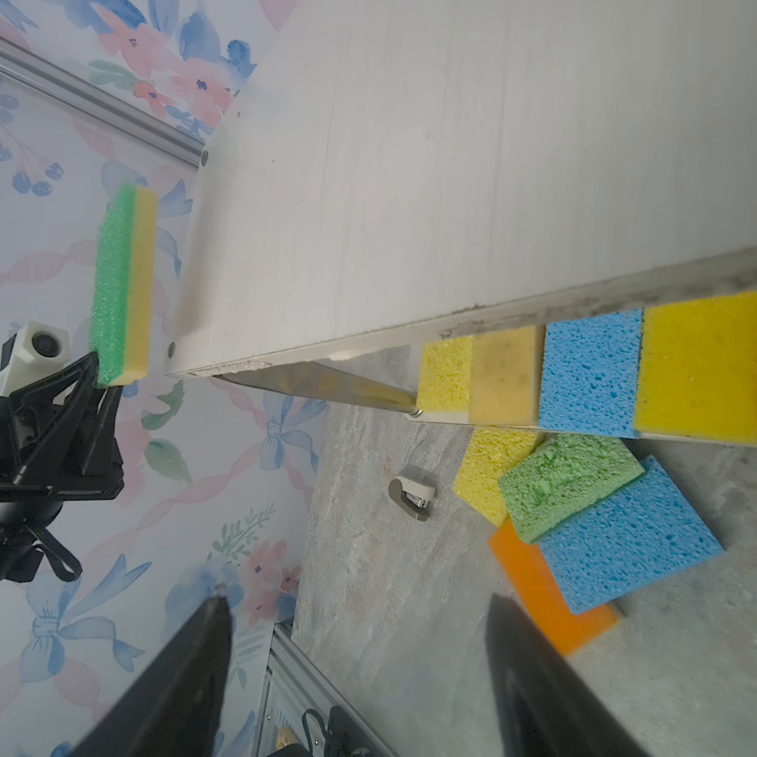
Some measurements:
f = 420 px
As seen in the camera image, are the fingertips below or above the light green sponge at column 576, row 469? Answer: below
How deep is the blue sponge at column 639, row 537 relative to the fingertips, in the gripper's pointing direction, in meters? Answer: about 0.188 meters
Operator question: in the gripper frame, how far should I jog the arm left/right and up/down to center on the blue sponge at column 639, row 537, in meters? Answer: 0.232 meters right, then 0.174 meters down
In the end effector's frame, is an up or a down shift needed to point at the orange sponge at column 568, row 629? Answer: down
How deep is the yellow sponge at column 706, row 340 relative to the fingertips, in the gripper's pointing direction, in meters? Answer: about 0.195 meters
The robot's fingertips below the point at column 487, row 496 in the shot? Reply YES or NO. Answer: YES
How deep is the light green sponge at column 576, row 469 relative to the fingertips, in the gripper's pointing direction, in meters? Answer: about 0.241 meters
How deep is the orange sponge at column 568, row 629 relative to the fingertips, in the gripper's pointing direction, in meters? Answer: about 0.179 meters
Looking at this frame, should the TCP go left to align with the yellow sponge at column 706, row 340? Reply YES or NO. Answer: NO
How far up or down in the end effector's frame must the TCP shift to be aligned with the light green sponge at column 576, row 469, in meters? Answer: 0.150 meters down
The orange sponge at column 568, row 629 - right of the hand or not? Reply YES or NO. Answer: YES
